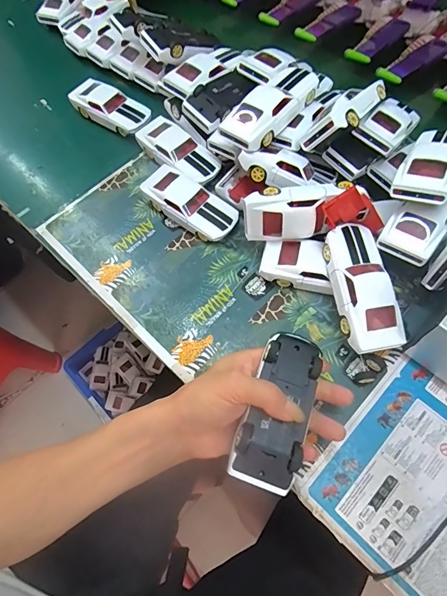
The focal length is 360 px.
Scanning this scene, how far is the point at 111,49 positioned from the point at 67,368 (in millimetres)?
861

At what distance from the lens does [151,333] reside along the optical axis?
15.67 inches

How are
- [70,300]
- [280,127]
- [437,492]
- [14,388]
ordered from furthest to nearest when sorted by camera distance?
[70,300] > [14,388] > [280,127] > [437,492]

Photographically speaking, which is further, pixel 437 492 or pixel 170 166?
pixel 170 166

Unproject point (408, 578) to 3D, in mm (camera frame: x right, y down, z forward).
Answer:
(150, 228, 293)

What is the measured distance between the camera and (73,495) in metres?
0.309

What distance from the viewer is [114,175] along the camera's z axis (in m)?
0.502

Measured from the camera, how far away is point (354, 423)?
0.346 metres

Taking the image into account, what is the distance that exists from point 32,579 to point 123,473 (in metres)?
0.221

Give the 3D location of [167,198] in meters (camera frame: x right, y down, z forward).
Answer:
(-0.068, -0.120, 0.437)

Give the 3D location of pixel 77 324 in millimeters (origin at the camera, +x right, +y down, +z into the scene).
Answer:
(-510, 94, 1261)

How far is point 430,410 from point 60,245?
461 millimetres

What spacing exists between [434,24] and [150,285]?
612 mm

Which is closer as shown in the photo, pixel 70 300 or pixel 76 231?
pixel 76 231

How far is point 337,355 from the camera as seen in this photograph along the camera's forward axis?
0.375m

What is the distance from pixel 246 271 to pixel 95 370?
0.830m

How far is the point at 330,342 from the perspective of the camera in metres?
0.382

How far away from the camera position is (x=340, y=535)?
309 millimetres

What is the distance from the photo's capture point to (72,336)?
4.127 ft

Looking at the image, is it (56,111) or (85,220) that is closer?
(85,220)

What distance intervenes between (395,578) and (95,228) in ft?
1.552

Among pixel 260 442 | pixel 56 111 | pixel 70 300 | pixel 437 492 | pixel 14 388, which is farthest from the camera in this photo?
pixel 70 300

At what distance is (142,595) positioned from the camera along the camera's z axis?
43.4 centimetres
